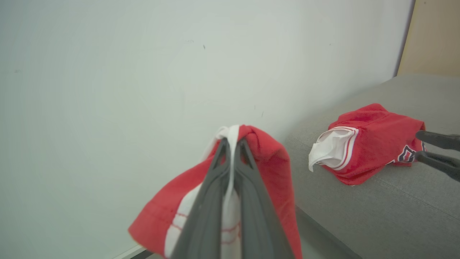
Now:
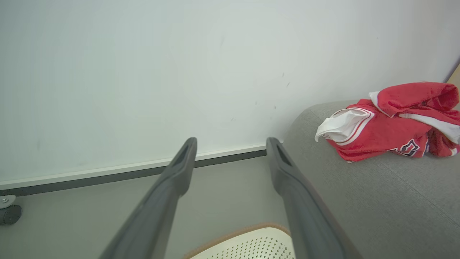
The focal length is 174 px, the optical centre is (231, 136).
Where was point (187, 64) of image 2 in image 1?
[153, 125]
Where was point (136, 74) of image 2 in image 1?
[95, 152]
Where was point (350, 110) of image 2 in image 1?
[333, 131]
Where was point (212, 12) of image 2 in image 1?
[166, 67]
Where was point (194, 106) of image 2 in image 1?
[172, 164]
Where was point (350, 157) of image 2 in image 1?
[351, 181]
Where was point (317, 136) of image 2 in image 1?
[310, 166]
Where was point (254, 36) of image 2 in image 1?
[217, 78]
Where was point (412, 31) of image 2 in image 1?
[358, 34]
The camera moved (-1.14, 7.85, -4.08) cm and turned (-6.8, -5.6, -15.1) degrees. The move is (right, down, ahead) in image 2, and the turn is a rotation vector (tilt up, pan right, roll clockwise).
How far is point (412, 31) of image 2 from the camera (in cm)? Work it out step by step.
In image 1: (358, 34)
Lens distortion: too large to triangulate
Depth by eye: about 68.9 cm
